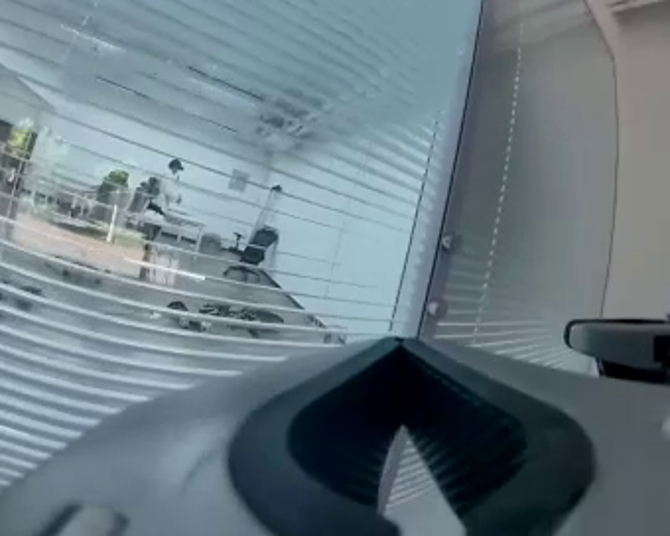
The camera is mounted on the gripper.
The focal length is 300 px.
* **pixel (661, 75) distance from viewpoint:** 815 millimetres
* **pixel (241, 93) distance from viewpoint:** 314 millimetres
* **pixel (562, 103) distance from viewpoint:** 656 millimetres
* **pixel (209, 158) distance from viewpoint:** 321 millimetres
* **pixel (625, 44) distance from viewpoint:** 929 millimetres
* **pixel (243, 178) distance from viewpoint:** 343 millimetres
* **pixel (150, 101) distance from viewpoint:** 274 millimetres
